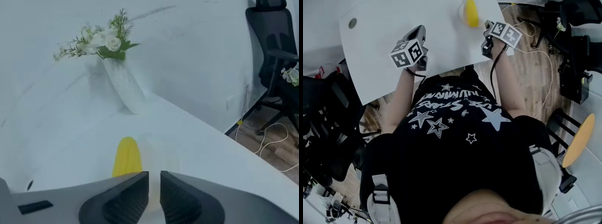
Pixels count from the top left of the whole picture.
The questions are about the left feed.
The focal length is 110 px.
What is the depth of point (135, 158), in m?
0.192
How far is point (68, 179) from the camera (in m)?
0.274
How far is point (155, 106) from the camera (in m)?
0.398
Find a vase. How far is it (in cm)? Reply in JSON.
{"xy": [124, 89], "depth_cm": 34.9}
